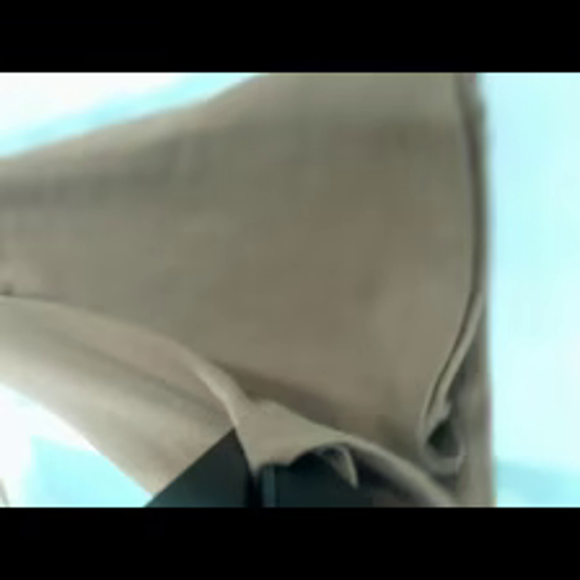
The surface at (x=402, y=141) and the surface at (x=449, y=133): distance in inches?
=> 0.6
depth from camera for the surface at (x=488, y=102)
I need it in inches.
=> 6.8
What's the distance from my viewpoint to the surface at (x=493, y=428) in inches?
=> 8.0
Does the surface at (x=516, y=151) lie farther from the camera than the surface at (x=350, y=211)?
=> no
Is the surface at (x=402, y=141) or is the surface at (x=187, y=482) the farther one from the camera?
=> surface at (x=402, y=141)
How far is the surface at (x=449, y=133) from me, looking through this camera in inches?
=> 7.2
